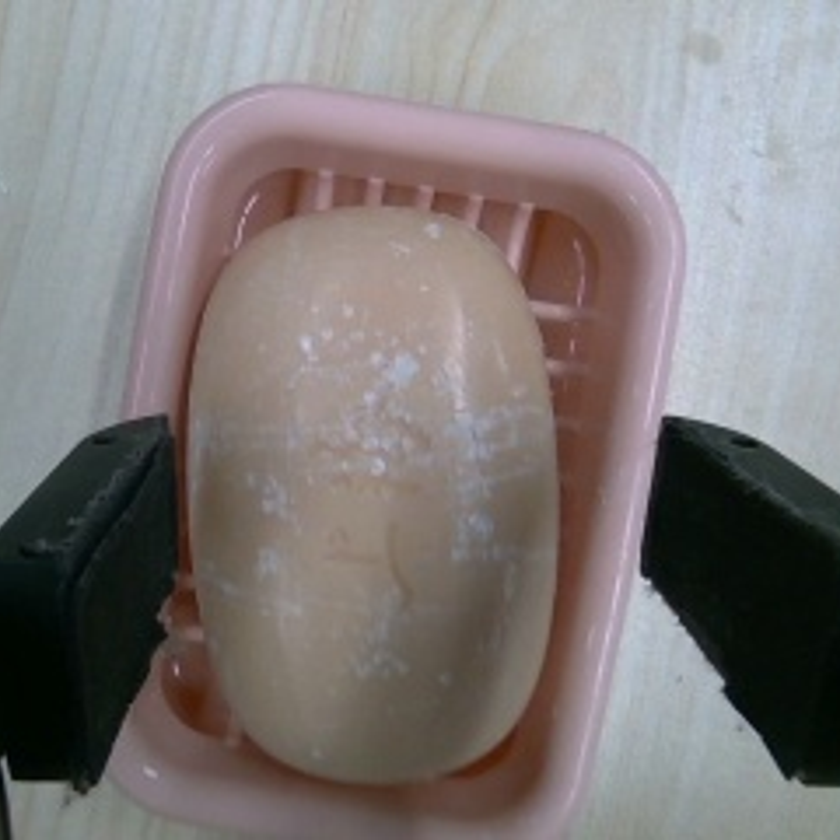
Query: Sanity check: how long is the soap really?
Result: 8 cm
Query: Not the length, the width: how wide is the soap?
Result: 5 cm
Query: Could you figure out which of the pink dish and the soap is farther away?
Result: the pink dish
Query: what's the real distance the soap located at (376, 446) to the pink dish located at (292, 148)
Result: 6 cm
